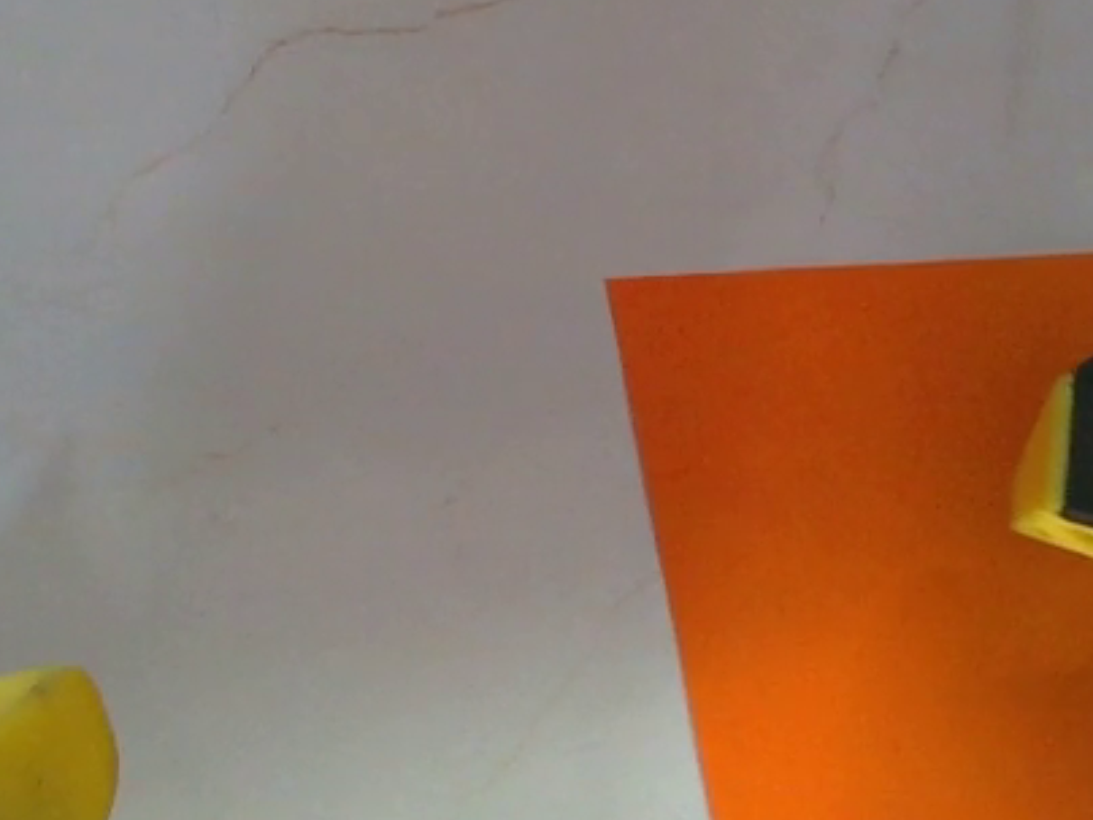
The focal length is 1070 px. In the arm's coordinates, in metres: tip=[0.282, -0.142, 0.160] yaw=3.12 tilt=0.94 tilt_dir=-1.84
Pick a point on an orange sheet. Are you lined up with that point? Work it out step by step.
Orange sheet: at (932, 702)
Spot straight below the gripper: (423, 787)
Offset right in the image ~ 0.122 m
Offset up in the image ~ 0.020 m
Image right, in the arm's axes = (cos(yaw), sin(yaw)) = (cos(3.12), sin(3.12)) = (-1.000, 0.022)
Image up, in the arm's axes = (-sin(yaw), cos(yaw)) = (-0.022, -1.000)
Move = offset right * image right + offset up * image up = 0.122 * (-1.000, 0.022) + 0.020 * (-0.022, -1.000) = (-0.122, -0.017) m
Target = tip + move = (0.282, -0.142) + (-0.122, -0.017) = (0.160, -0.159) m
Length of the move = sqrt((-0.122)**2 + (-0.017)**2) = 0.123 m
Lined up (within 0.02 m)? 0.123 >= 0.02, so no
